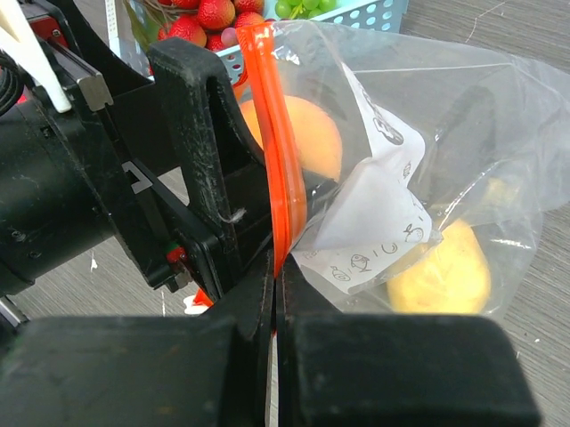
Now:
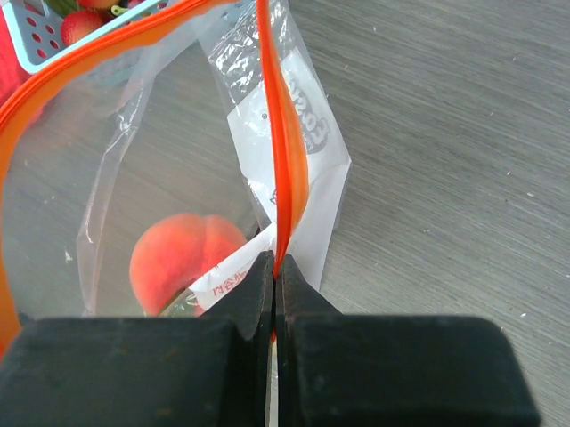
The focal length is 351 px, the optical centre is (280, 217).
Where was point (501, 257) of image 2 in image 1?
[514, 285]
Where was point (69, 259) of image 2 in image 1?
[94, 266]
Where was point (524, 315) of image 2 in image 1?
[537, 340]
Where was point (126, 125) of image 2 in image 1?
hidden
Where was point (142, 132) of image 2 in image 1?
hidden
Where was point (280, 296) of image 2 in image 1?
on the gripper
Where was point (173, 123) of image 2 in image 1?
hidden
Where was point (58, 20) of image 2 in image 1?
[145, 59]
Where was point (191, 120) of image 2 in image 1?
hidden
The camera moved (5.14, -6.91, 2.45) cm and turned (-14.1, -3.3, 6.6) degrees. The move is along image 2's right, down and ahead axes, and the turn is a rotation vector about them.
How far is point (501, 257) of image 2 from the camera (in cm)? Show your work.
Same point in image 1: (514, 285)
Lens distortion: small
Corrected for the turn = (514, 285) rotated by (14.1, 3.3, -6.6) degrees = (544, 170)
Parallax in y = 170 − 257 = -87 px
Pixels from centre = 170 − 217 = -47 px
Depth = (focal length × move down − pixels from centre × move ahead) / parallax = (351 × (-6.91) − (-47) × 2.45) / (-87) = (-2425.41 − (-115.15)) / (-87) = -2310.26 / (-87) = 26.6 cm
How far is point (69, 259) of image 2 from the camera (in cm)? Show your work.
Same point in image 1: (94, 266)
Lens distortion: small
Corrected for the turn = (94, 266) rotated by (14.1, 3.3, -6.6) degrees = (123, 198)
Parallax in y = 198 − 259 = -61 px
Pixels from centre = 198 − 217 = -19 px
Depth = (focal length × move down − pixels from centre × move ahead) / parallax = (351 × (-6.91) − (-19) × 2.45) / (-61) = (-2425.41 − (-46.55)) / (-61) = -2378.86 / (-61) = 39.0 cm
